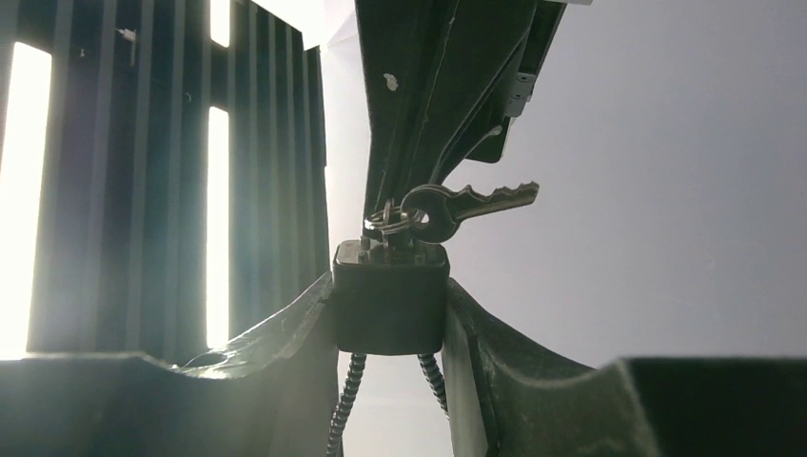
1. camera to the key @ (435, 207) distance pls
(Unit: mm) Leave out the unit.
111
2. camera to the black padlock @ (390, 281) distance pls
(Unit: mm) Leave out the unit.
116
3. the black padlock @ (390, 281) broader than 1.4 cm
yes
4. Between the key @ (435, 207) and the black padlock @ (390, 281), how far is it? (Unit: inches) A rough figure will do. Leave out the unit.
1
